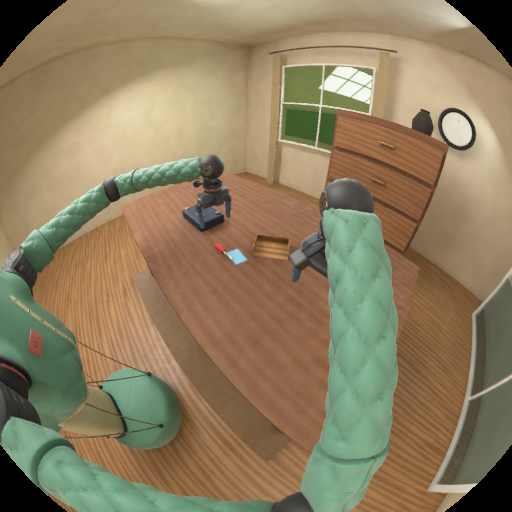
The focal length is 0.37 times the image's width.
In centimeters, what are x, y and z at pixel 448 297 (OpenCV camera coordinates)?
(235.0, 50.7, 145.0)

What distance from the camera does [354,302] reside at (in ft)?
0.587

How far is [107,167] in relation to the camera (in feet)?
6.695

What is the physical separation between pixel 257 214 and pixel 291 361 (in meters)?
0.804

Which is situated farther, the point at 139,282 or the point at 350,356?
the point at 139,282

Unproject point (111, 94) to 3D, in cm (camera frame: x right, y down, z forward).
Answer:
(-201.9, -225.6, 142.4)

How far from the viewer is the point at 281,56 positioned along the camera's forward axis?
1.941 metres

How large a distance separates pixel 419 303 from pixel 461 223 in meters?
1.281

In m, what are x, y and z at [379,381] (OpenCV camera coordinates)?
(0.122, 0.124, 0.133)

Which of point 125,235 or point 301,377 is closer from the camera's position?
point 301,377

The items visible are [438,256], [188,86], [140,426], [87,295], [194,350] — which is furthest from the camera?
[188,86]

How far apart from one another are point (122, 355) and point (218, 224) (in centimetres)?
121.6

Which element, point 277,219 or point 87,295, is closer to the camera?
point 277,219

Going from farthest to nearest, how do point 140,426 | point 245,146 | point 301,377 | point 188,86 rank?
point 245,146 → point 188,86 → point 140,426 → point 301,377

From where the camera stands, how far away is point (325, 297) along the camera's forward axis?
650mm

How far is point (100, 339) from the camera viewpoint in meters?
1.106

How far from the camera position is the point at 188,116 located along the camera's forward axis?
2481mm

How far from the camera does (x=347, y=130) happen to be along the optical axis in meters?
1.269

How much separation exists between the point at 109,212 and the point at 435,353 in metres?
4.512

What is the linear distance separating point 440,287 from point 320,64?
3.367 m

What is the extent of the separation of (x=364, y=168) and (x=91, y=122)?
3395 mm

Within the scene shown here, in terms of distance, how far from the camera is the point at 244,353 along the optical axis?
49.6cm

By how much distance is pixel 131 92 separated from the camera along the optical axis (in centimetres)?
161.2
